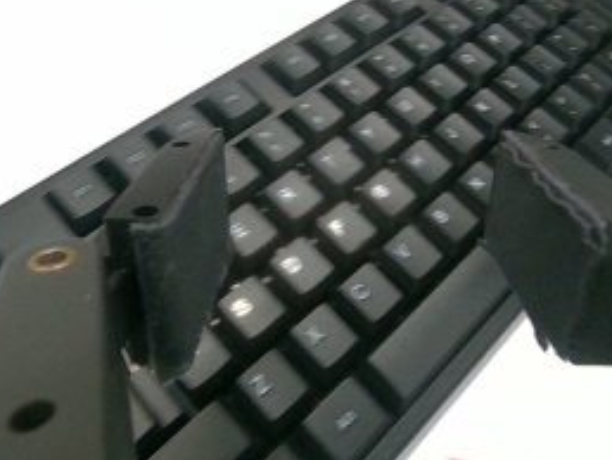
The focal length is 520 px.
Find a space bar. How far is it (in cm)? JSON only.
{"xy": [411, 356], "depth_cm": 14.1}
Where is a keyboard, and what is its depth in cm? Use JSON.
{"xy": [563, 36], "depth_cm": 21.1}
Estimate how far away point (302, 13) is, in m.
0.232
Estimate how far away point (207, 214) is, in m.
0.098
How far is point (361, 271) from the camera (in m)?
0.150
